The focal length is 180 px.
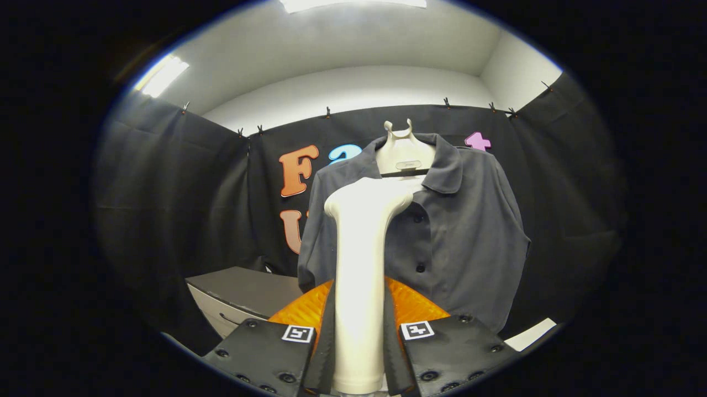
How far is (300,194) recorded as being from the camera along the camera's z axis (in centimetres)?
108.4

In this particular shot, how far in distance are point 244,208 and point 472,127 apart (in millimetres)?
1679

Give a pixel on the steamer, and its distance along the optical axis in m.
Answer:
[362, 264], 0.115 m

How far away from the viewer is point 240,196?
3.445 feet

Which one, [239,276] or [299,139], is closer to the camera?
[239,276]

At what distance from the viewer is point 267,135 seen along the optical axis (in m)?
1.139

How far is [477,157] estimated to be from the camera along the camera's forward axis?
29.6 centimetres

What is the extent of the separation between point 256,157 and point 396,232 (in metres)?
1.244

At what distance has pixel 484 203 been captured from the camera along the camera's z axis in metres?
0.266

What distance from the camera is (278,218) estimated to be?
1108 millimetres

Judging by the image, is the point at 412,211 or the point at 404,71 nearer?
the point at 412,211

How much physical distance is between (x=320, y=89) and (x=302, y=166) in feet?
3.072

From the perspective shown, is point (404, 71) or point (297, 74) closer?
point (404, 71)

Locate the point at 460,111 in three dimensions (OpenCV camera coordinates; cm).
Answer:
(71.1, -71.5, 92.4)

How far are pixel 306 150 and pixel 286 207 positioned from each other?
1.469 feet

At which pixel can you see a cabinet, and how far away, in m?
(237,292), 0.383 m

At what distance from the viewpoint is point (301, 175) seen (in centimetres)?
109.4

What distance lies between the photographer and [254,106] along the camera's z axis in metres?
1.399

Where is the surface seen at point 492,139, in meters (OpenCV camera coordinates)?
(0.873, -0.454, 0.834)
